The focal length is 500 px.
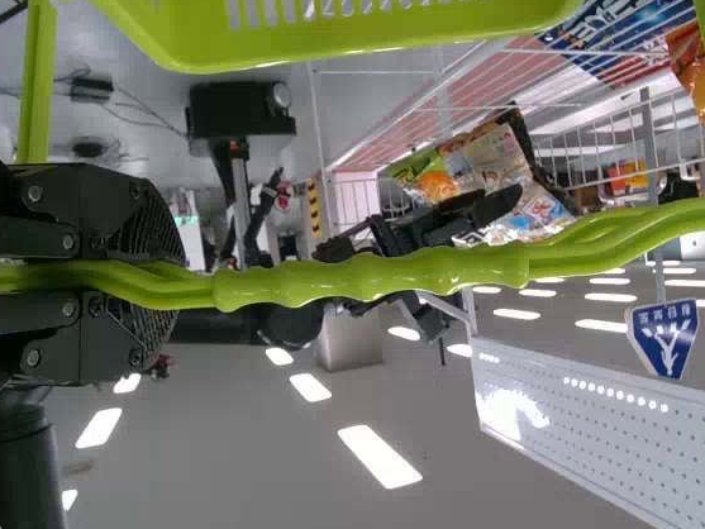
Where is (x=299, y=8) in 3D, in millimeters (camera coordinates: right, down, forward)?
(-32, -156, 303)

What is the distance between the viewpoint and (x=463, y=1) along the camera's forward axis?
0.29m

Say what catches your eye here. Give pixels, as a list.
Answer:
- basket handle (376, 276)

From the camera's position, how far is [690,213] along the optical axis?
146 mm

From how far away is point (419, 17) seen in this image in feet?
0.98

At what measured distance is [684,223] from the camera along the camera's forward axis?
146 mm

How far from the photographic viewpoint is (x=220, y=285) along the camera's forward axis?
0.14 metres

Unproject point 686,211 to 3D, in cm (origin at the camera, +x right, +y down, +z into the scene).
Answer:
(9.9, -1.5, 14.6)

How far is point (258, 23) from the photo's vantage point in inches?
12.13

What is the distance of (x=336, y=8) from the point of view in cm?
30.1

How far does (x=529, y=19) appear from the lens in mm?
288
